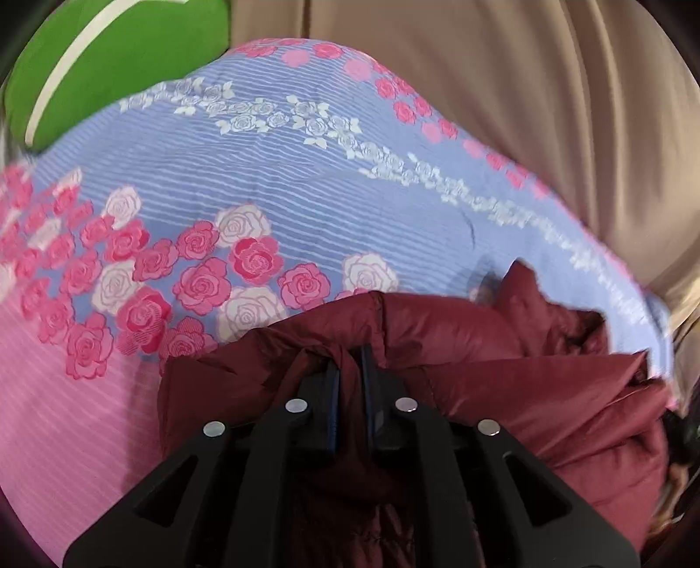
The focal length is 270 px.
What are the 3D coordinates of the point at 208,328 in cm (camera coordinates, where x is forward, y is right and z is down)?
(10.6, -6.1, 1.8)

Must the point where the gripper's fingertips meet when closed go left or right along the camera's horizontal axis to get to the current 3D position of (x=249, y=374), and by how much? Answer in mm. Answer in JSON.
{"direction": "left", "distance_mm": 40}

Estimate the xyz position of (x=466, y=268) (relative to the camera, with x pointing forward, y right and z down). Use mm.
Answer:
(187, 87, -14)

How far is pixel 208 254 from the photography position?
123mm

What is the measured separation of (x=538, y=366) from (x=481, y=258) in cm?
10.1

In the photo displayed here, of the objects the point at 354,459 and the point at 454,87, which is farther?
the point at 454,87

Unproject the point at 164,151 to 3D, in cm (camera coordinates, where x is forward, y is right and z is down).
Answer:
(14.3, -13.2, -9.7)

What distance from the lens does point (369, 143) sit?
0.697ft

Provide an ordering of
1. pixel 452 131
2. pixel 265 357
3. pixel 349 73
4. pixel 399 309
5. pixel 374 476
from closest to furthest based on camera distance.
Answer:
pixel 374 476, pixel 265 357, pixel 399 309, pixel 349 73, pixel 452 131

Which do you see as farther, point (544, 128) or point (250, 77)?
point (544, 128)

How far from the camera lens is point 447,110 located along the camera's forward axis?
0.926ft

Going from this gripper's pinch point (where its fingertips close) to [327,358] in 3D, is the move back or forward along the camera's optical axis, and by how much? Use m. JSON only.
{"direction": "back", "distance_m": 0.024}

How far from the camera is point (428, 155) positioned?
0.800ft

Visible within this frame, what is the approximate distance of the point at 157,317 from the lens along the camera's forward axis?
0.098 meters

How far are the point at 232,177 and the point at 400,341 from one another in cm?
13.9

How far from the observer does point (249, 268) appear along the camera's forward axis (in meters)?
0.128

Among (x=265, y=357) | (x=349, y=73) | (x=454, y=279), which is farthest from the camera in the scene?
(x=349, y=73)

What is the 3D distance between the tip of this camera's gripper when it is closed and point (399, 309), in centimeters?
3.5

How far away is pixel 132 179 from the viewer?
12.6 cm

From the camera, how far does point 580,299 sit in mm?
220

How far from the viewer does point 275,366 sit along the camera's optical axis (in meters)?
0.107

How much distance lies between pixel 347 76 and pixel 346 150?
10.7 centimetres

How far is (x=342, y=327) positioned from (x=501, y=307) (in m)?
0.121

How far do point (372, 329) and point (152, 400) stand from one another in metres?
0.105

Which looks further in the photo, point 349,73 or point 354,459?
point 349,73

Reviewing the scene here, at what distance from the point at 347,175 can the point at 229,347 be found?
5.61 inches

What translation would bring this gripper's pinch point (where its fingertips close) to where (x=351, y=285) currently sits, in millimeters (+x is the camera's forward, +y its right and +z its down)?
(14, 2, -36)
